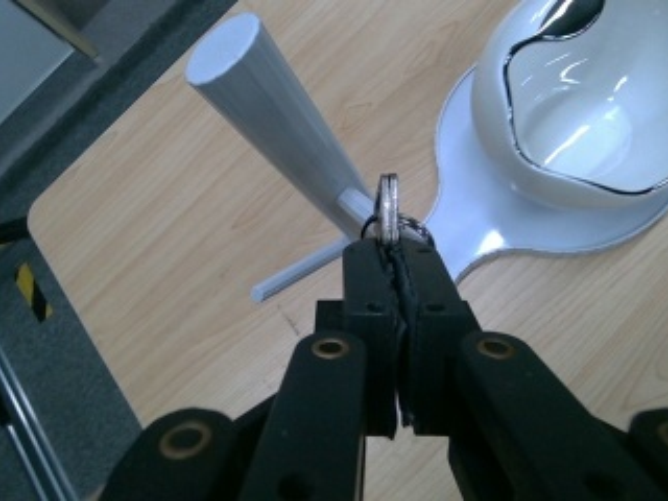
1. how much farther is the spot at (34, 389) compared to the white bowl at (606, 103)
84.0 cm
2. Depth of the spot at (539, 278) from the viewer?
30.6 cm
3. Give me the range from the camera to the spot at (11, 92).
121.3 cm
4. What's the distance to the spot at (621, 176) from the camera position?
28.4 cm
